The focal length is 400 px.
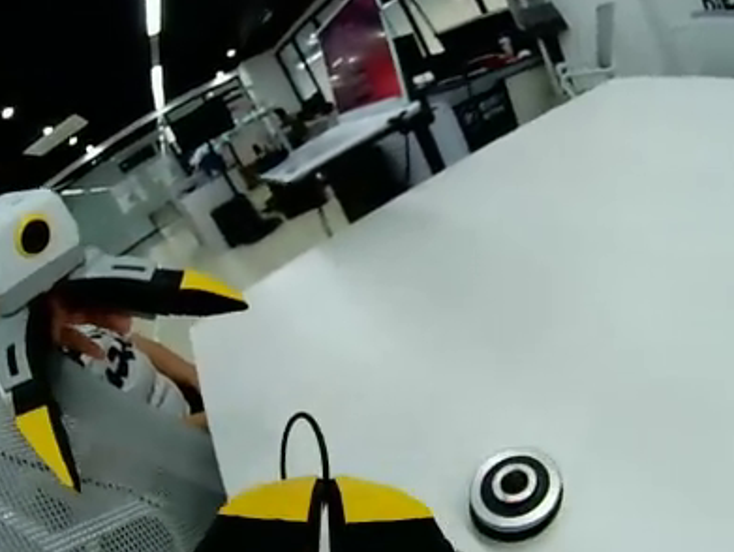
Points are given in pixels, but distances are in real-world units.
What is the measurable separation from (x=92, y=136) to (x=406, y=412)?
17.112ft

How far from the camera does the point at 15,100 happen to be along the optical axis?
218.7cm

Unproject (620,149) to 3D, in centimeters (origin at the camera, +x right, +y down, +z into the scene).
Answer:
(34.6, -16.9, 43.8)

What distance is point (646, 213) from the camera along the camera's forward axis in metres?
0.301

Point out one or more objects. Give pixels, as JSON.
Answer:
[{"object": "ring", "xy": [306, 445]}]

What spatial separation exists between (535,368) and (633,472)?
94mm

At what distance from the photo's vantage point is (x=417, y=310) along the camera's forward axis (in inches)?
12.89

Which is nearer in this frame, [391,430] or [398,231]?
[391,430]

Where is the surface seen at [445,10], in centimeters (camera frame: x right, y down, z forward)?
(73.5, -226.8, 282.1)

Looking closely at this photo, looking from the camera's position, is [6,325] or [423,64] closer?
[6,325]

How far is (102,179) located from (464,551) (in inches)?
206.88

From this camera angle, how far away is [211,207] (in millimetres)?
3190

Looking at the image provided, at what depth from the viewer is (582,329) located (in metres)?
0.232

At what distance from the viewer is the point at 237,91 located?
4290mm

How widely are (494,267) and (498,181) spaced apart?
21.4 cm

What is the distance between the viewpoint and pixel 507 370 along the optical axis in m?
0.232

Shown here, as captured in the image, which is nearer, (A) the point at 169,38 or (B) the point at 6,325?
(B) the point at 6,325

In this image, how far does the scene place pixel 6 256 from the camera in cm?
16.0
